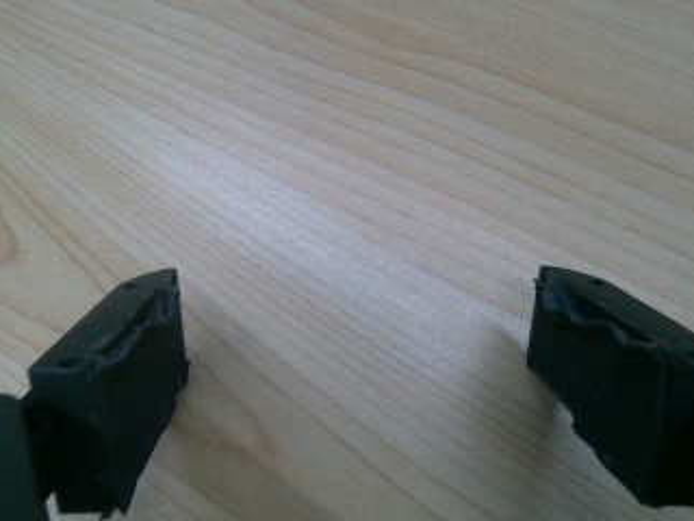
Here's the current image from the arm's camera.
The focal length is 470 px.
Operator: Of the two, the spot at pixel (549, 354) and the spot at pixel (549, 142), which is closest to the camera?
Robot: The spot at pixel (549, 354)
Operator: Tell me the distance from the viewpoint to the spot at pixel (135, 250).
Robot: About 11.6cm
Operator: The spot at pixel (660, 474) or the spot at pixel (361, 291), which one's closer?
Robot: The spot at pixel (660, 474)
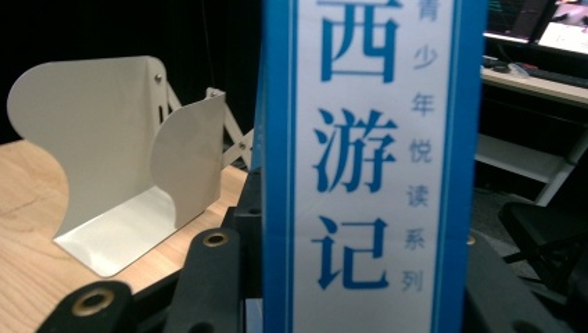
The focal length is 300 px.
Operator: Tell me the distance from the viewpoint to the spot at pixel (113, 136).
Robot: About 32.5cm
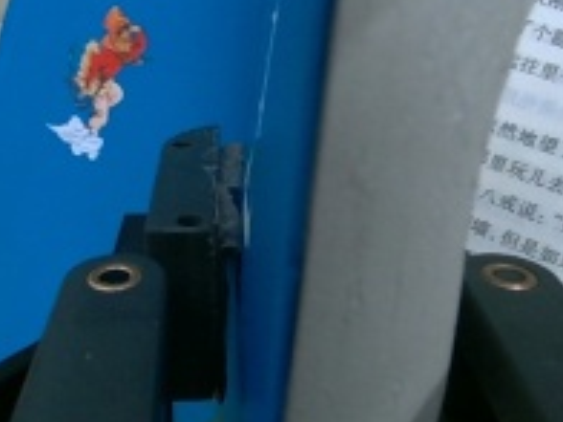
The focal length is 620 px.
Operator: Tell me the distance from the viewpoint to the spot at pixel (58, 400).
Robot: About 5.7cm
